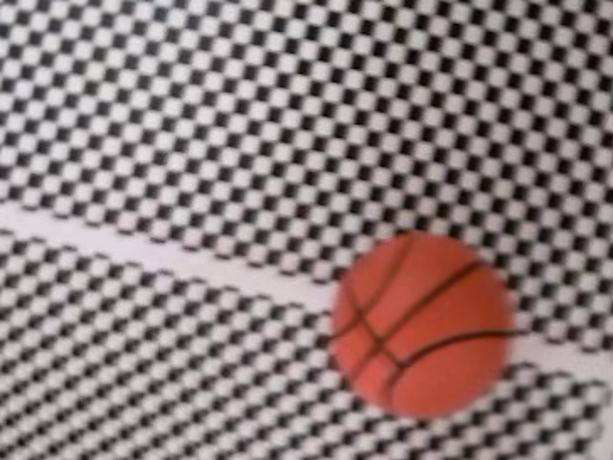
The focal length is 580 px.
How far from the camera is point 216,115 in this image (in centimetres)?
23.1

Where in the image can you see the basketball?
(421,324)

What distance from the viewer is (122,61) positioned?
232 mm

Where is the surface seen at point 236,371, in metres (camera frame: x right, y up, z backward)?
(-0.028, -0.058, -0.240)

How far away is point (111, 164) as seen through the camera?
236 mm

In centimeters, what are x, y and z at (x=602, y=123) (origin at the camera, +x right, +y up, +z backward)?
(11.3, 4.1, -21.8)

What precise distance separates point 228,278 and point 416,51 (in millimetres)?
116

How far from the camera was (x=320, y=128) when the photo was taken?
0.228 m

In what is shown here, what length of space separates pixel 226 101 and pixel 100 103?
1.93 inches

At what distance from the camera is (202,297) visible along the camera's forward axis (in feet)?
0.781

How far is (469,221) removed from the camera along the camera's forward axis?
0.226 m

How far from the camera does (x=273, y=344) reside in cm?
23.8

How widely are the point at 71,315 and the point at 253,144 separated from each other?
10.2 centimetres

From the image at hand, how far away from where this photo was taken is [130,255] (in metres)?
0.239
